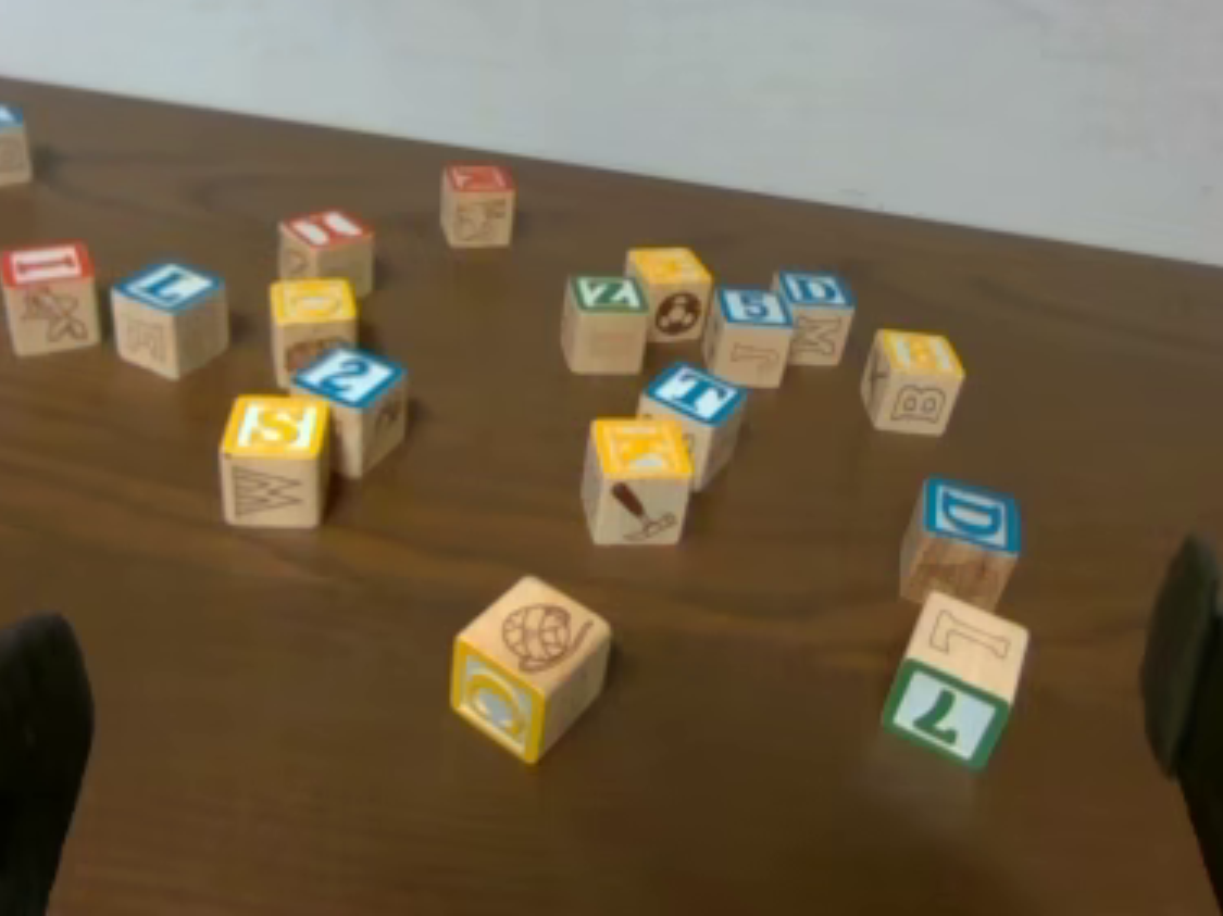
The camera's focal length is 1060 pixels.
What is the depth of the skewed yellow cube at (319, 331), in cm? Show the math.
Actual span ≈ 3.0 cm
Edges: (272, 335), (356, 328)
Span in pixels = √((356 - 272)² + (335 - 328)²) = 84 px
Distance = focal length · actual span / span in pixels = 1060 · 3.0 / 84 = 37.9 cm
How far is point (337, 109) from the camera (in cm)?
61.7
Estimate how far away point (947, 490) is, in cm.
34.6
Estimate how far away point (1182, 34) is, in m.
0.561
